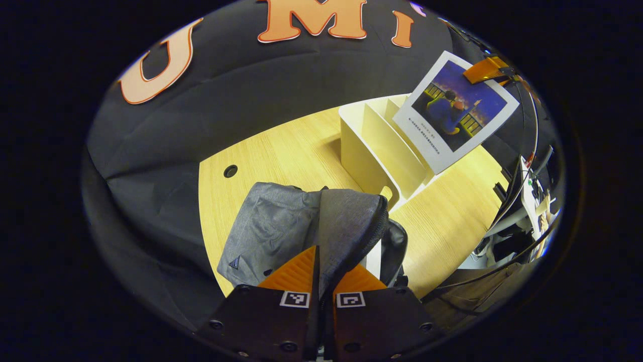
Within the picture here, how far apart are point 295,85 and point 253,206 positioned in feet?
1.52

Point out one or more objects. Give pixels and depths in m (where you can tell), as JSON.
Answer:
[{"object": "shelf", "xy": [374, 146]}, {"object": "bag", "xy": [281, 226], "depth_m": 0.334}]

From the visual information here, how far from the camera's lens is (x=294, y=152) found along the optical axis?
509 millimetres

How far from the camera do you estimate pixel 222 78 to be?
0.989 feet

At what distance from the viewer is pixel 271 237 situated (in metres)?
0.32

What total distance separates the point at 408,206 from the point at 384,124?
0.778 ft

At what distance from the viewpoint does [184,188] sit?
55.7 centimetres

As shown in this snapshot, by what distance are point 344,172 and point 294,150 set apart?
192 millimetres

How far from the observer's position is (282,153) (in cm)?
51.1

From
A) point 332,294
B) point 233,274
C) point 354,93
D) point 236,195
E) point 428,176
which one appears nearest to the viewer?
point 332,294

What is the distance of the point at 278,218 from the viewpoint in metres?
0.34

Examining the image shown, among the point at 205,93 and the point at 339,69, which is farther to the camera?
the point at 339,69

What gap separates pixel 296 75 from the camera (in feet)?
1.36

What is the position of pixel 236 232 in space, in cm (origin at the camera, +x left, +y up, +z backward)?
(20.1, -12.8, -33.2)

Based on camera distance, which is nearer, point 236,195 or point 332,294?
point 332,294

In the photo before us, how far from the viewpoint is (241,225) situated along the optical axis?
1.116ft

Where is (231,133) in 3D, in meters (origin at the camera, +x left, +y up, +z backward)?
(0.336, 0.221, -0.515)

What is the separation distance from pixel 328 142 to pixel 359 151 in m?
0.22
